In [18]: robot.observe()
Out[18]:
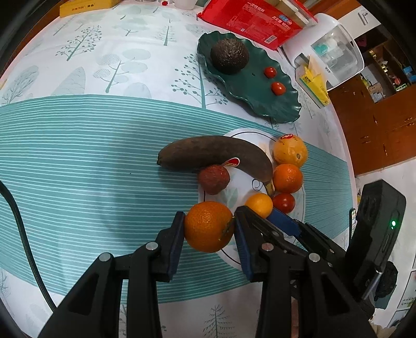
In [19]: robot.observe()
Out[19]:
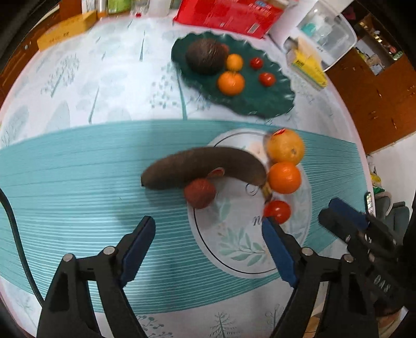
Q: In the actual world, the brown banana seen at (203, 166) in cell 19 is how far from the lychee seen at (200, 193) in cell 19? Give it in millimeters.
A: ~25 millimetres
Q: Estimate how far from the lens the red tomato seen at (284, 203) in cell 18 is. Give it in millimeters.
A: ~184 millimetres
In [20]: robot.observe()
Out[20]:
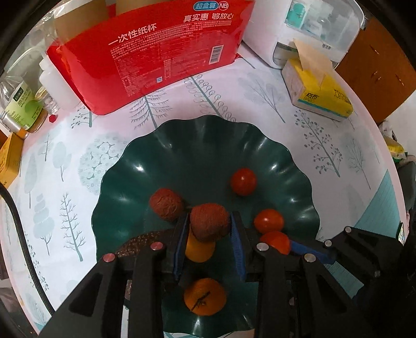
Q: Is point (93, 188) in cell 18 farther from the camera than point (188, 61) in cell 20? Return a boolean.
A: false
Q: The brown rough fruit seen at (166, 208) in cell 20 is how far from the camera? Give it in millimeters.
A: ~134 millimetres
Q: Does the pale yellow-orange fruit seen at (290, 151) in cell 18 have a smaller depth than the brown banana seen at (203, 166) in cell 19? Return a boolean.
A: false
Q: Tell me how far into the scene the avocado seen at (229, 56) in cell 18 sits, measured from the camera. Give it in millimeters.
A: ~184 millimetres
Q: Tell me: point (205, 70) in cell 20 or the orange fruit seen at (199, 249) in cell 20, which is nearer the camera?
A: the orange fruit seen at (199, 249) in cell 20
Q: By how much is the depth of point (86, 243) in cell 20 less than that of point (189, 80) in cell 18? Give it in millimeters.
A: 54 millimetres
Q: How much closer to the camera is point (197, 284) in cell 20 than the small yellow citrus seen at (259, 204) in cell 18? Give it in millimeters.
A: 52 millimetres
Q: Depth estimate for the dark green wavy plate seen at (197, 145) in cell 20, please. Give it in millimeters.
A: ~176 millimetres
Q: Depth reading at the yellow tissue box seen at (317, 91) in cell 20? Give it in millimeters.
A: ~184 millimetres
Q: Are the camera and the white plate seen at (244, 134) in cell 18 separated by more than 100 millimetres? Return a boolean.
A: true
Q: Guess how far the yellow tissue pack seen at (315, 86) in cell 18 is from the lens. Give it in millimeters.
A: ~350 millimetres
